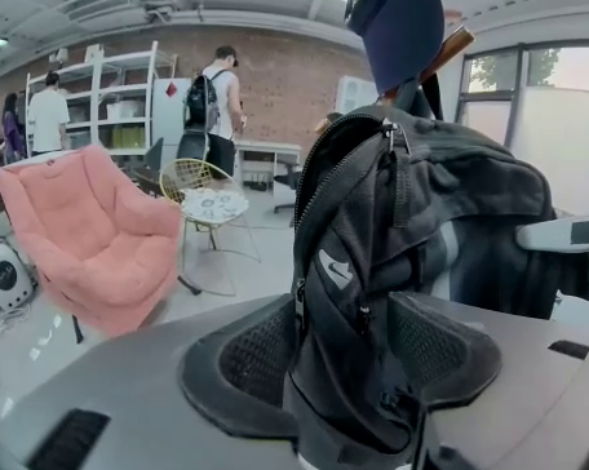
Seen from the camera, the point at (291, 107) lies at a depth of 2.6 meters.
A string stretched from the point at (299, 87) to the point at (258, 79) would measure 0.6 meters.
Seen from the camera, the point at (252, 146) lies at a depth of 2.6 meters.
